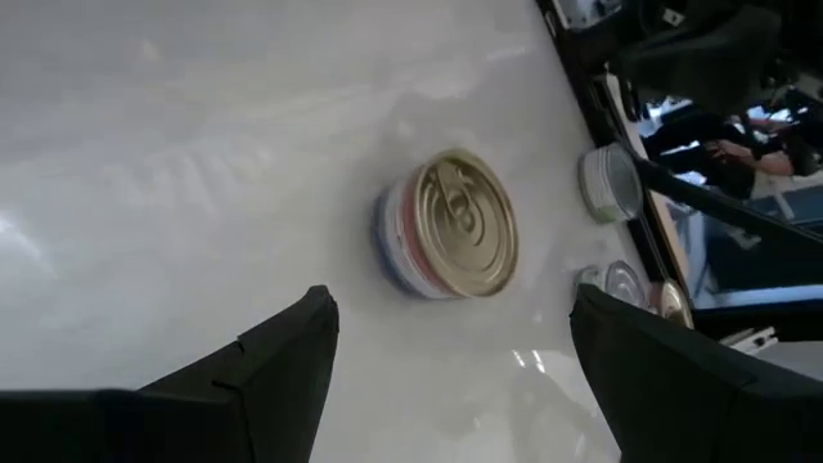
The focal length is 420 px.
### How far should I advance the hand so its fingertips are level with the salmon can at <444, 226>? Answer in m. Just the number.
0.117

